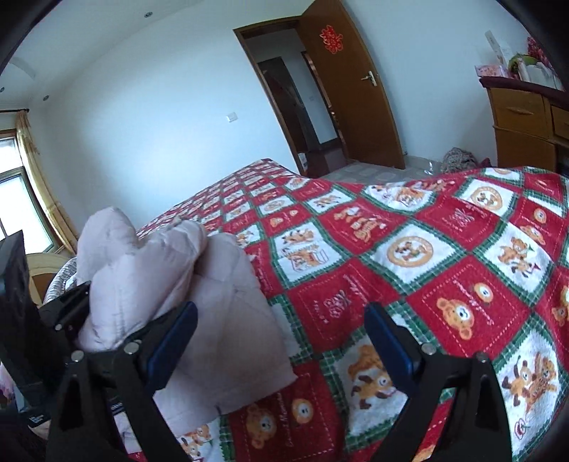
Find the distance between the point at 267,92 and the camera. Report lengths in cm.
191.4 cm
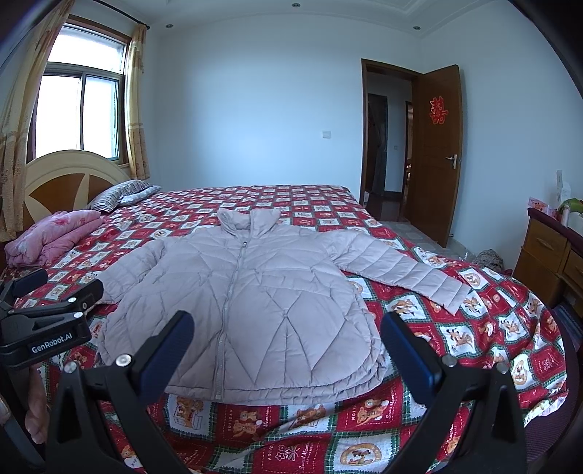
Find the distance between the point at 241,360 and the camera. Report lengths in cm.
27.4 cm
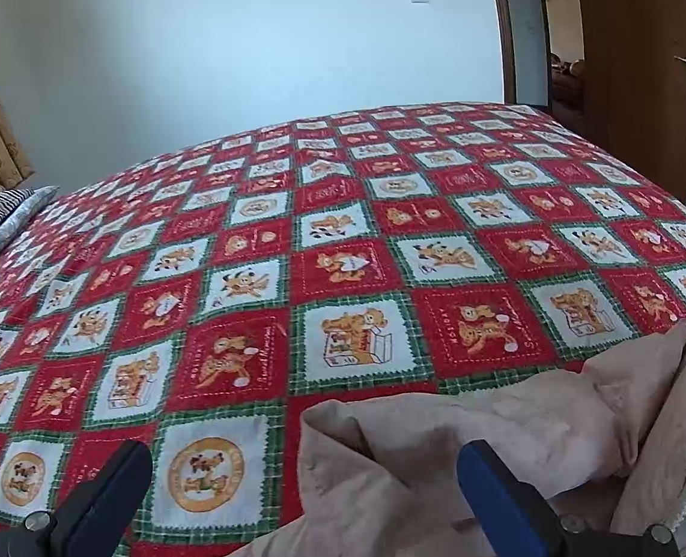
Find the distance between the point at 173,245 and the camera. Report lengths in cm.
44.9 cm
